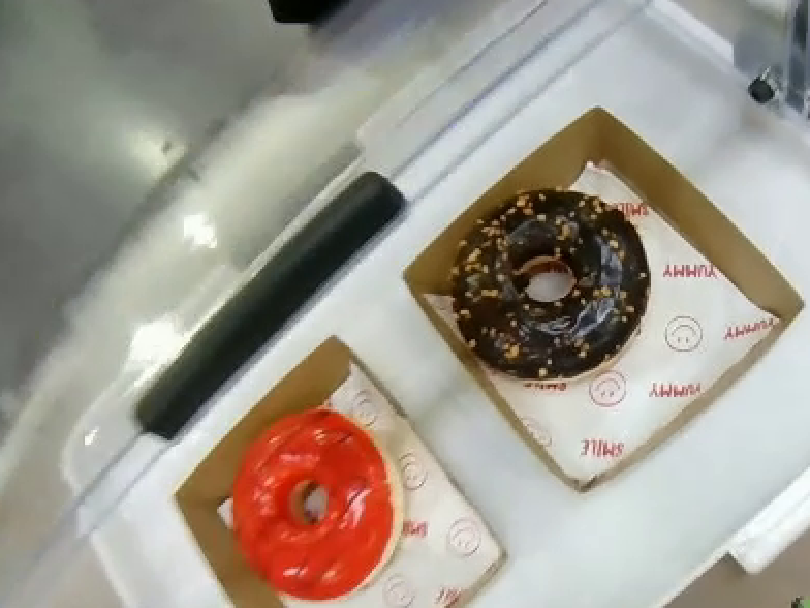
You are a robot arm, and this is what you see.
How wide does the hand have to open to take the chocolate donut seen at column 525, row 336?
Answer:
8.9 centimeters
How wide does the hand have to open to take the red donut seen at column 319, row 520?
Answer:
8.5 centimeters
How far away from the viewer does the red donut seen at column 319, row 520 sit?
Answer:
34.1 centimeters
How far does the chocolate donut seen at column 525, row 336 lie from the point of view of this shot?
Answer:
33.1 centimeters
